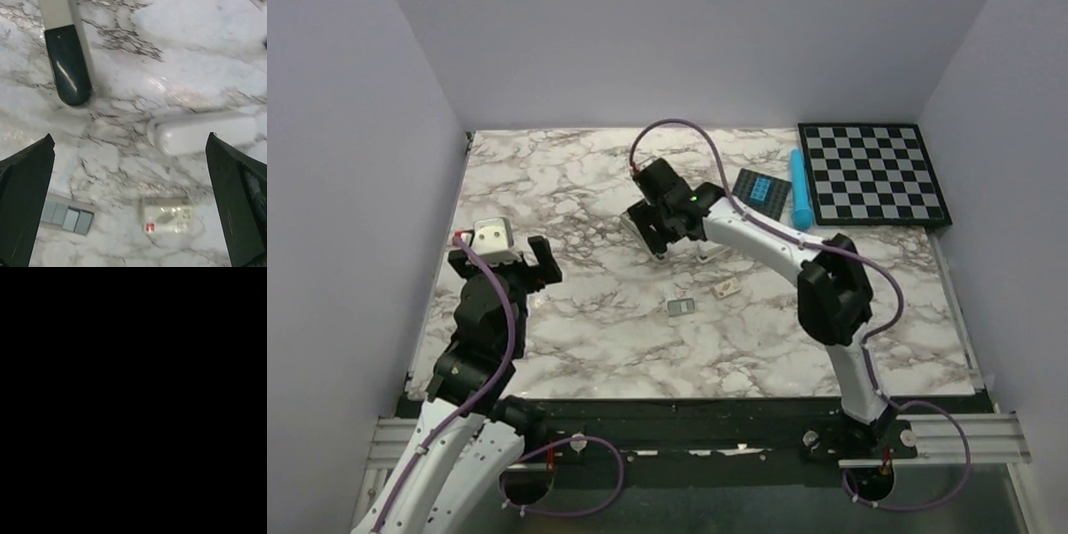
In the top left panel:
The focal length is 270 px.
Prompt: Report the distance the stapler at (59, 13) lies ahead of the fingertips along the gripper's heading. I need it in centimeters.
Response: 11 centimeters

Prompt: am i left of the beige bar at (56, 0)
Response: no

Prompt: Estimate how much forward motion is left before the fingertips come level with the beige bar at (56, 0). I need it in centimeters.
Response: 12 centimeters

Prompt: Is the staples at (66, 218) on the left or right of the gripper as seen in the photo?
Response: left

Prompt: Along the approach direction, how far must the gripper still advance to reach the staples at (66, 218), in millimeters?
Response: 9 millimeters

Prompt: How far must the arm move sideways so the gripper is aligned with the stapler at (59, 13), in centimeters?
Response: left: 6 centimeters

